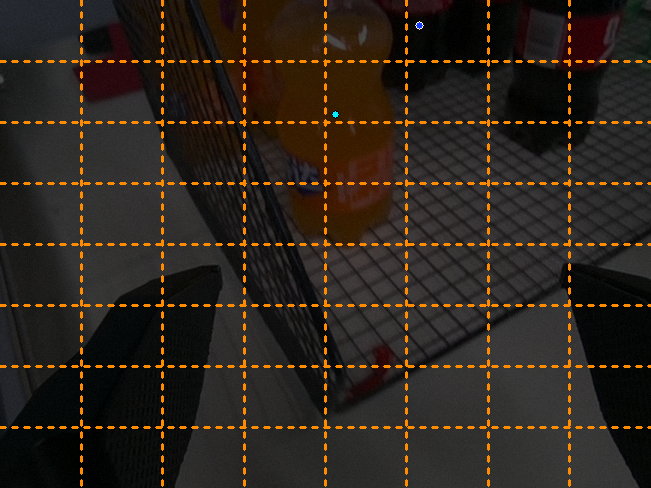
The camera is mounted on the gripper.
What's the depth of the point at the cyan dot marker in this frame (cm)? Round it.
24
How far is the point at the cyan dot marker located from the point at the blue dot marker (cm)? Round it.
17
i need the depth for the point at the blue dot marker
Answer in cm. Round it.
36
